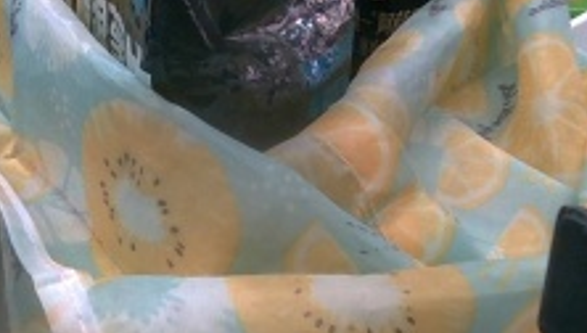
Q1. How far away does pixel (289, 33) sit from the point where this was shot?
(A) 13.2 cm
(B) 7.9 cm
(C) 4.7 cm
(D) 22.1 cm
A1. A

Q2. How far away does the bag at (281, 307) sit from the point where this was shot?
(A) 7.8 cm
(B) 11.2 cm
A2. B

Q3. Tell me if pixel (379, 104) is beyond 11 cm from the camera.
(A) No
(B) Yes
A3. B

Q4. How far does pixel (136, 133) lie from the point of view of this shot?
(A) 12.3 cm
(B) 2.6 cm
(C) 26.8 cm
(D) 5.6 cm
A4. A

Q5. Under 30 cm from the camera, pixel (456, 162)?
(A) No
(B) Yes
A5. B

